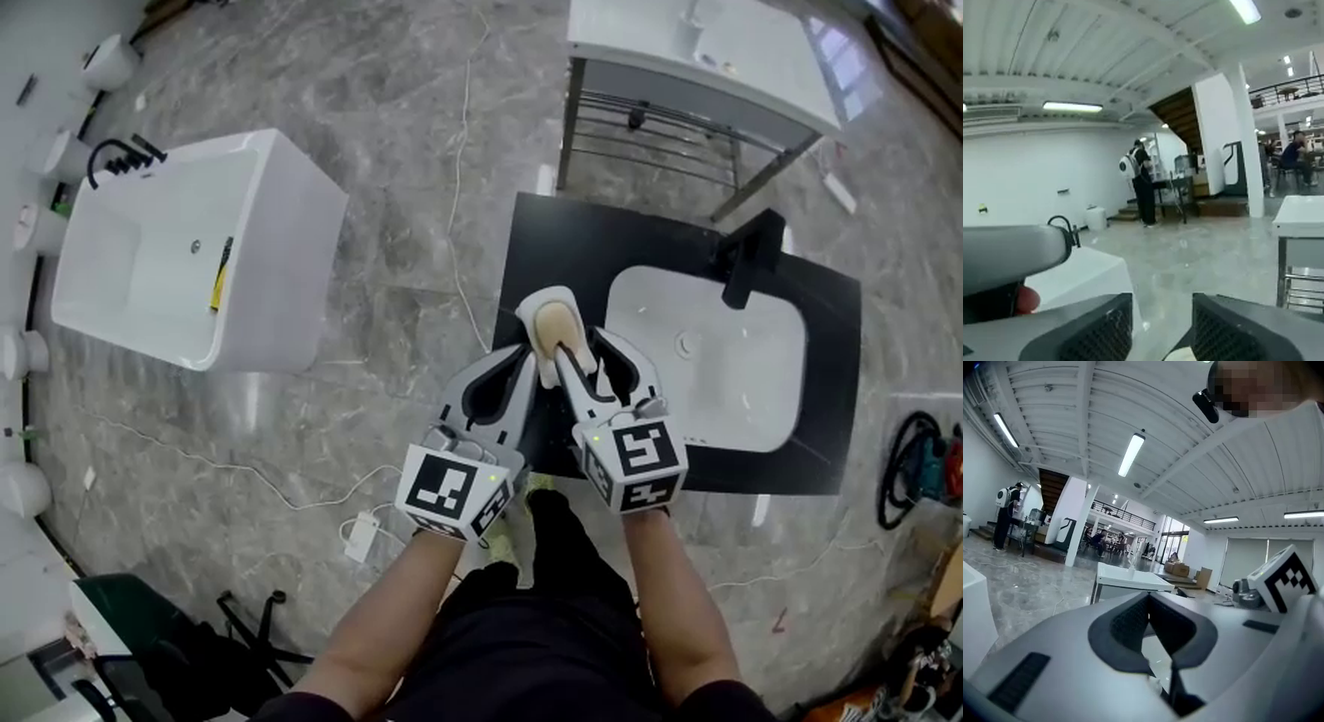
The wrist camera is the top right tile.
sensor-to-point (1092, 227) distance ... 4.28 m
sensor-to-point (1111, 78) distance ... 3.27 m
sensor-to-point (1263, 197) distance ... 2.80 m
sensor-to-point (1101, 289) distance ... 0.97 m
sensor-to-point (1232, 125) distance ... 3.88 m
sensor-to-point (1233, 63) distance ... 2.73 m
